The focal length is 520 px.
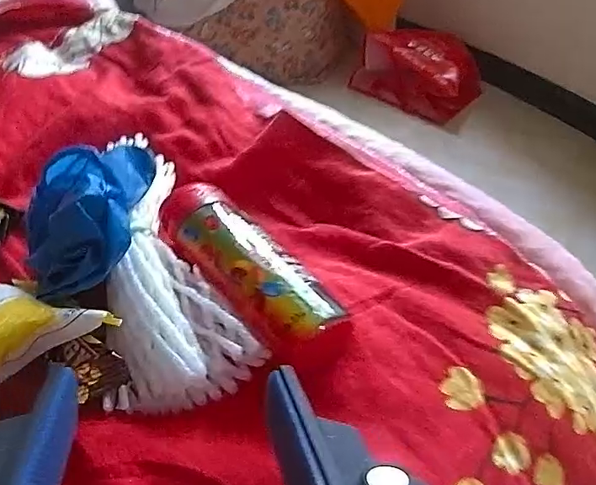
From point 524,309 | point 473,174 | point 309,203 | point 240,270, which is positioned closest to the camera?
point 240,270

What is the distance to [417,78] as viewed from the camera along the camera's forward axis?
4.269 ft

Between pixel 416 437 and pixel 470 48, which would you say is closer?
pixel 416 437

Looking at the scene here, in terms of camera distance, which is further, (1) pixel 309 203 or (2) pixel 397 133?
(2) pixel 397 133

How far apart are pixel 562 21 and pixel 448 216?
1247mm

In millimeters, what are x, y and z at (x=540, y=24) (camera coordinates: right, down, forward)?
(695, -577, 1220)

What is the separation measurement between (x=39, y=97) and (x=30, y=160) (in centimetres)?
8.7

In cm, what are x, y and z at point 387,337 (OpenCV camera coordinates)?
(3.7, 3.7, 20.4)

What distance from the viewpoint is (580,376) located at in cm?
20.1

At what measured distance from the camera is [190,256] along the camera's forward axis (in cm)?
20.2

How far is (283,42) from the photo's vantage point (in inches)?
51.85

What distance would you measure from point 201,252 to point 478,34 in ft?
4.780

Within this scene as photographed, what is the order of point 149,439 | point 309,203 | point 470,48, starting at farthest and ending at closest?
point 470,48 > point 309,203 > point 149,439

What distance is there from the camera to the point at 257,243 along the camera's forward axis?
198 millimetres

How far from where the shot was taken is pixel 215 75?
341mm

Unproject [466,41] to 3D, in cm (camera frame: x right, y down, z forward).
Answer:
(53.7, -59.2, 142.9)

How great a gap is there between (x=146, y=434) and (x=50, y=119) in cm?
25.4

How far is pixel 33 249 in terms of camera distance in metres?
0.194

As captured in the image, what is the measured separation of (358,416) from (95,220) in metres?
0.117

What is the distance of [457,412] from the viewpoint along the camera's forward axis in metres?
0.181

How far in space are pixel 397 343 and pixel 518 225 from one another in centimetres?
12.6

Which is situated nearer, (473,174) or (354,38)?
(473,174)

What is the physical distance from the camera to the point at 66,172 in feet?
0.618
